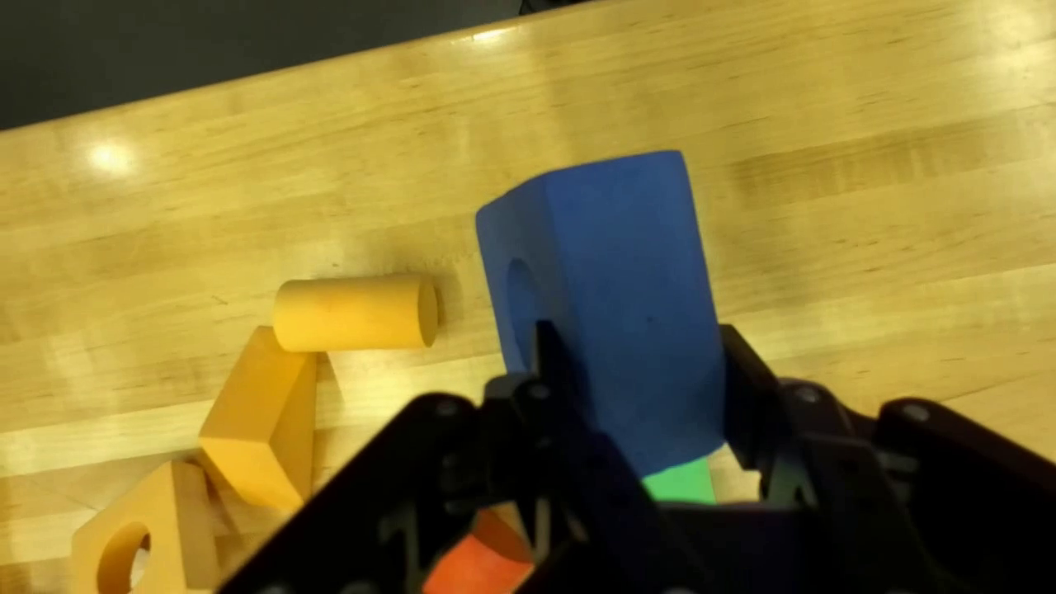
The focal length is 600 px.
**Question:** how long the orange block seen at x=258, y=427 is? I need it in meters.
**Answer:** Approx. 0.098 m

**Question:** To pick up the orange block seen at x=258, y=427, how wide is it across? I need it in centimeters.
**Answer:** Approx. 5.3 cm

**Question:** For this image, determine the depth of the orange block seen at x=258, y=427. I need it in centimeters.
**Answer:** Approx. 29.6 cm

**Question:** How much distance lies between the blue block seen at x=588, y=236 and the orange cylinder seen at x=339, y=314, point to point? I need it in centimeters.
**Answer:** Approx. 19.2 cm

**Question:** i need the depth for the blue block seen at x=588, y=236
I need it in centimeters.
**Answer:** Approx. 14.1 cm

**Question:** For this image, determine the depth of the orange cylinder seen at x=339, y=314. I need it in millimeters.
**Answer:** Approx. 298 mm

